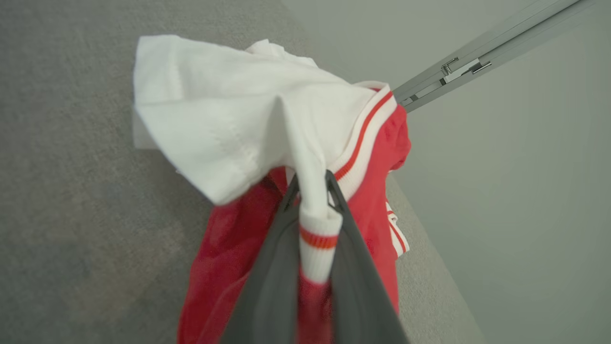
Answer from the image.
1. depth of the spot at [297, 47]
Its depth is about 0.259 meters.
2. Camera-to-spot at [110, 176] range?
It's roughly 0.105 meters from the lens.
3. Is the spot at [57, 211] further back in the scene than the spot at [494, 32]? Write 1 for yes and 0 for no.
0
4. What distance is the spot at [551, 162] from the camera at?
I'd say 0.412 meters.
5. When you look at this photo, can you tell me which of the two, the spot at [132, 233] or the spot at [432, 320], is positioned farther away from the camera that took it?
The spot at [432, 320] is more distant.
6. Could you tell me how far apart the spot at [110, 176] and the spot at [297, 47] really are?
~0.221 meters
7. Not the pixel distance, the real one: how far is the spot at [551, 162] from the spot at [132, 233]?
Close to 0.618 meters.
